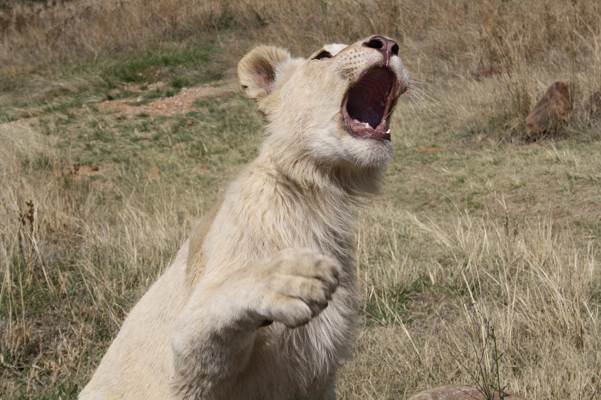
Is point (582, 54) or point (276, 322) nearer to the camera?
point (276, 322)

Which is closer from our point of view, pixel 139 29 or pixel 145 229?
pixel 145 229

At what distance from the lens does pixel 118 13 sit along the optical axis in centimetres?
1897

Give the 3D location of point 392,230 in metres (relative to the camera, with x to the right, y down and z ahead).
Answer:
(0.97, 0.33, 6.40)

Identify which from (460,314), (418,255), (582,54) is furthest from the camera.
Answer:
(582,54)

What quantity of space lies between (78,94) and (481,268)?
11843 mm

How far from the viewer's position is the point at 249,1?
715 inches

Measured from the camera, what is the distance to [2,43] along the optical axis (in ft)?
59.5

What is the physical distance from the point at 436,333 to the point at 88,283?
294cm

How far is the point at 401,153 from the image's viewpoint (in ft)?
31.0

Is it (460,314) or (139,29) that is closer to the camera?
(460,314)

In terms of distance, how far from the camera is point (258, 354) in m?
2.75

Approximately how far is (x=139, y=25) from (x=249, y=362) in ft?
55.4

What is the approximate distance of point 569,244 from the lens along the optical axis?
220 inches

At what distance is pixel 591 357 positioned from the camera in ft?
11.6

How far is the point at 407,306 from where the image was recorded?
495 centimetres

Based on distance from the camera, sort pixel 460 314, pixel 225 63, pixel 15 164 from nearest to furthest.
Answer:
pixel 460 314
pixel 15 164
pixel 225 63

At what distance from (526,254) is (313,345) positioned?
2.51 m

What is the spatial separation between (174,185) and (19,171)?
7.07 feet

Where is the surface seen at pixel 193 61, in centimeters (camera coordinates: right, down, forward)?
(-278, -359, 1573)

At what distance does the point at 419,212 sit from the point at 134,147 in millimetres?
6009

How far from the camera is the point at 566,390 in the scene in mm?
3316

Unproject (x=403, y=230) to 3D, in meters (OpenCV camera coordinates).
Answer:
(1.10, 0.33, 6.48)
